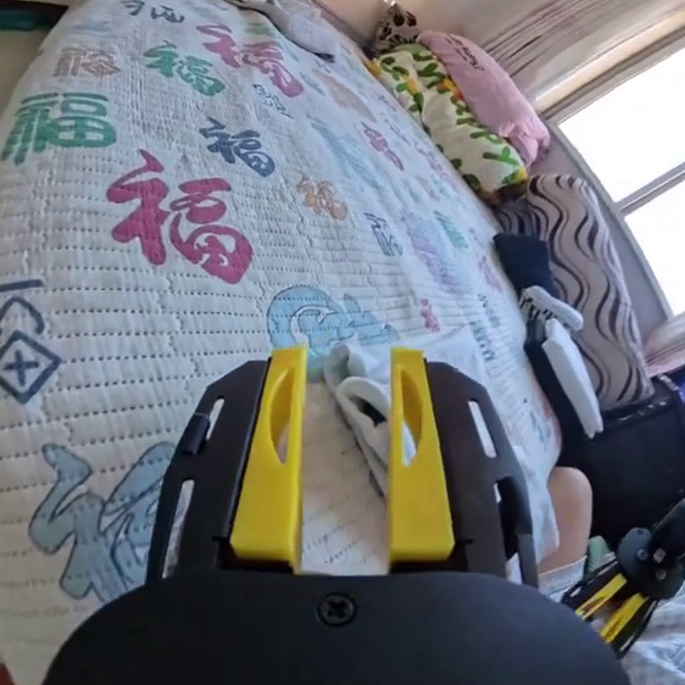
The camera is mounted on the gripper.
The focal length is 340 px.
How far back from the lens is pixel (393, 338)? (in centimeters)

It's 34.5 cm away.

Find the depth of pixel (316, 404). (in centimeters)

That's 23.3 cm.

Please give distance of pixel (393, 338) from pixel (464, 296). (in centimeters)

~26.5 cm

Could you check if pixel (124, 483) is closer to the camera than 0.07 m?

no

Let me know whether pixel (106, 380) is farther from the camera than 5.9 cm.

yes

